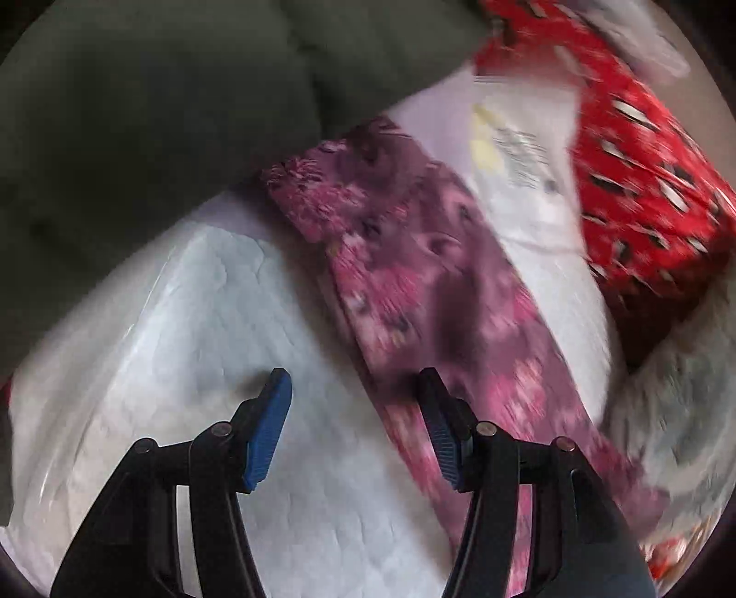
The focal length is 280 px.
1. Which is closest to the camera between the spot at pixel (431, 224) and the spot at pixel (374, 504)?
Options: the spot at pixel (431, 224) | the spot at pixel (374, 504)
the spot at pixel (374, 504)
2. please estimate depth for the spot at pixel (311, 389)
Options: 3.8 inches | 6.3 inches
3.8 inches
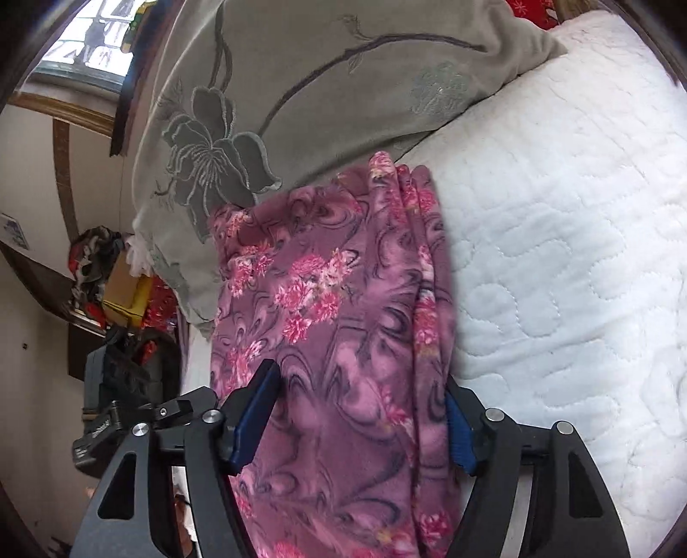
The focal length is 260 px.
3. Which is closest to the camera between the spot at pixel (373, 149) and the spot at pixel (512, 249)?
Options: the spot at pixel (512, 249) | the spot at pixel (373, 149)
the spot at pixel (512, 249)
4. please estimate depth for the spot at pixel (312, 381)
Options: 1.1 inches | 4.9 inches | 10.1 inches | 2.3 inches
4.9 inches
